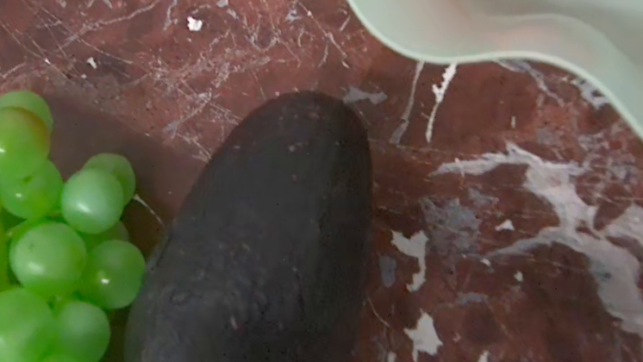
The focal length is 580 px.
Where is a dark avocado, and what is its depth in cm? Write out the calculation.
Pixel: (253, 289)
Edge pixels: (162, 240), (359, 322)
Size in pixels = √((359 - 162)² + (322 - 240)²) = 213 px
Real size ≈ 5.2 cm
Distance = focal length × real size / size in pixels = 580 × 5.2 / 213 = 14.2 cm
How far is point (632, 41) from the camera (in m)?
0.167
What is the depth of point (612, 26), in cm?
17.1
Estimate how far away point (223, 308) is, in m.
0.130
